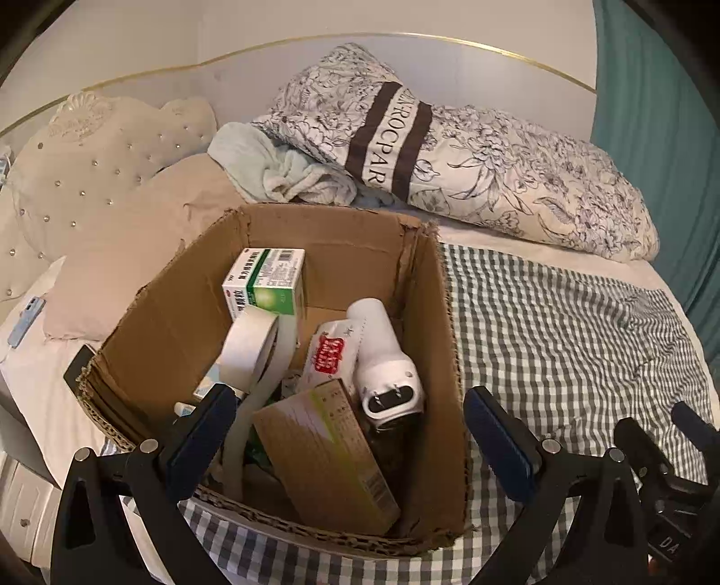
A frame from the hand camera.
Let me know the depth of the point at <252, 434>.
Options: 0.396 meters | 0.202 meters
0.202 meters
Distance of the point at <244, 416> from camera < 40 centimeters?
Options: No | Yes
Yes
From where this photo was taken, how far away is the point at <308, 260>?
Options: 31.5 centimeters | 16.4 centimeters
31.5 centimeters
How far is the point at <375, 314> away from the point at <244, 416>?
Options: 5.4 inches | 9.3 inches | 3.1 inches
5.4 inches
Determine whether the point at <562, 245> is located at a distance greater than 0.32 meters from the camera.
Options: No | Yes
Yes
